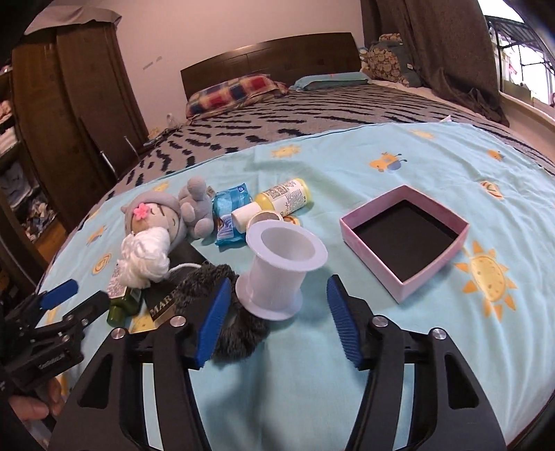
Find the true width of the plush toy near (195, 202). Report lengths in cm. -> About 3.8 centimetres
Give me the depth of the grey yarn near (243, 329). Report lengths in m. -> About 0.123 metres
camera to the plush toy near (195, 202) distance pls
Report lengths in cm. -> About 23.1 centimetres
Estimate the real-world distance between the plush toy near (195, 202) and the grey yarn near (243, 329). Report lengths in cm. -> About 16.0 centimetres
